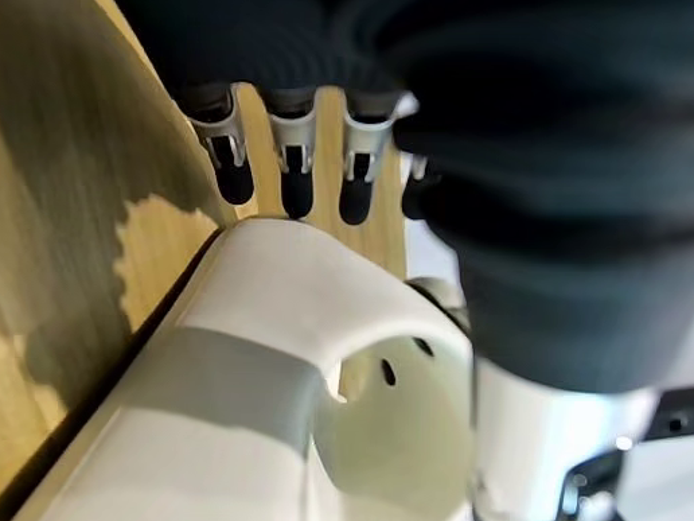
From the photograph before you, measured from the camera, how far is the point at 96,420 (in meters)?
0.105

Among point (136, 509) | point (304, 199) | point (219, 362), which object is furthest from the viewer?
point (304, 199)

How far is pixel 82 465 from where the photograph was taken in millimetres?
93

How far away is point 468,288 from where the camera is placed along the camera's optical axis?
66 millimetres

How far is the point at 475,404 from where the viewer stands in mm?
79

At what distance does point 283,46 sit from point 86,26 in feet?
0.282

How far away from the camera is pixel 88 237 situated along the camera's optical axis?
11.8 cm

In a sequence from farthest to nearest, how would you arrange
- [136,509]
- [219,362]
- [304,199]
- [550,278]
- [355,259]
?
[304,199]
[355,259]
[219,362]
[136,509]
[550,278]

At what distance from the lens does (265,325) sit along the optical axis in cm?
10.9

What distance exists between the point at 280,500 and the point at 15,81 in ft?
0.352

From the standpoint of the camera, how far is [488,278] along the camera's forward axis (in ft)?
0.195

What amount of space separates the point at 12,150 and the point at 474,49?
10.0 cm

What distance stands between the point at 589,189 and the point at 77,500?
10.7 cm

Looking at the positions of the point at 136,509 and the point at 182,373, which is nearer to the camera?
the point at 136,509

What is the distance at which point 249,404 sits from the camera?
9.7 cm

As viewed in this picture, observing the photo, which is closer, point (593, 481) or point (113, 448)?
point (113, 448)

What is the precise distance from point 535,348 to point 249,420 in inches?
2.52

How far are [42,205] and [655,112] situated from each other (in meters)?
0.121

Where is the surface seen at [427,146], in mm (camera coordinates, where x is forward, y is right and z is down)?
(61, 12, -16)

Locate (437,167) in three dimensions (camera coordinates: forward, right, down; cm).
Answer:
(6.3, 1.4, -1.4)

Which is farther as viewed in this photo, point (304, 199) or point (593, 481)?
point (304, 199)

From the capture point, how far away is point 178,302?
13.4cm

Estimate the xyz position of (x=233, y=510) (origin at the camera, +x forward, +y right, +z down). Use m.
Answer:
(0.084, -0.023, 0.050)
